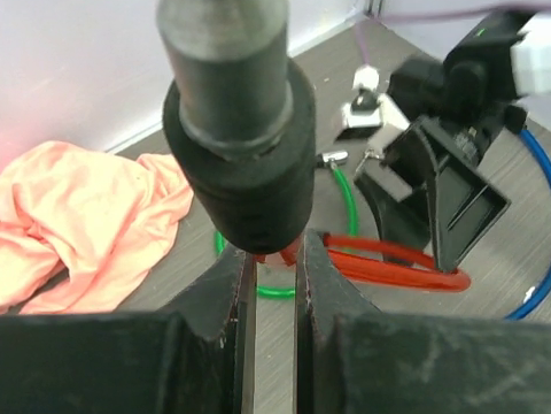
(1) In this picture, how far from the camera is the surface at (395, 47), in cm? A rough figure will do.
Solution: Roughly 86 centimeters
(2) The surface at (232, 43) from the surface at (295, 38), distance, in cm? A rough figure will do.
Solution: Roughly 86 centimeters
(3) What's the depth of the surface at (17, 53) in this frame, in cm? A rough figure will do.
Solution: Roughly 54 centimeters
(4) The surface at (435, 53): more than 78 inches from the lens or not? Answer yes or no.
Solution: No
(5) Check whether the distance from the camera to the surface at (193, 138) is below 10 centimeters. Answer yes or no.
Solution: Yes
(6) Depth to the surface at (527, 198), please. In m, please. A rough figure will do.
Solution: Roughly 0.66 meters
